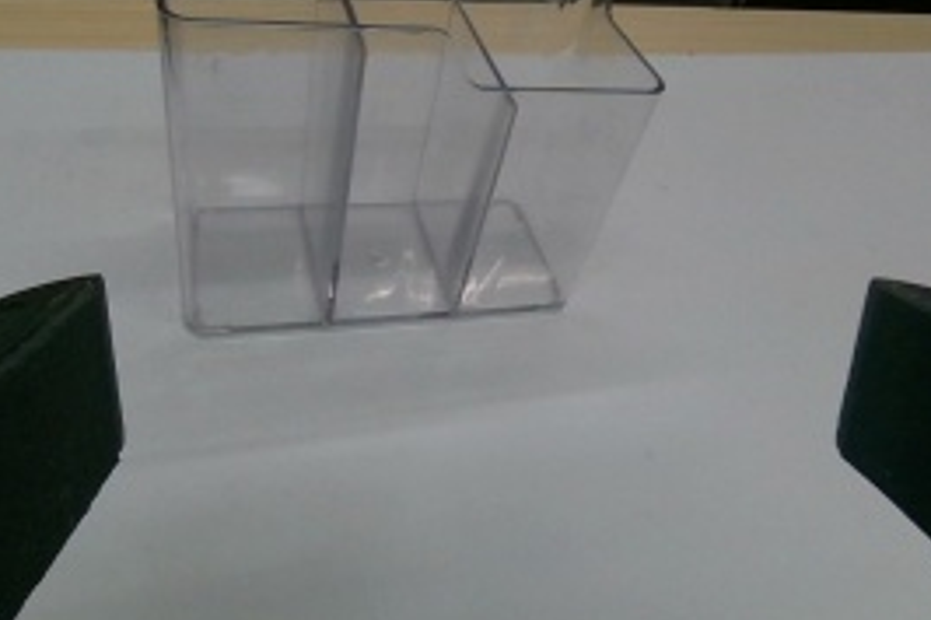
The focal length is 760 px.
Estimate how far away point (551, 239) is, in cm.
23.6
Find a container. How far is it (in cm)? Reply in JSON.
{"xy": [411, 89], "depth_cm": 18.6}
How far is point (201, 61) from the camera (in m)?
0.17
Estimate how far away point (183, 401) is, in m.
0.21
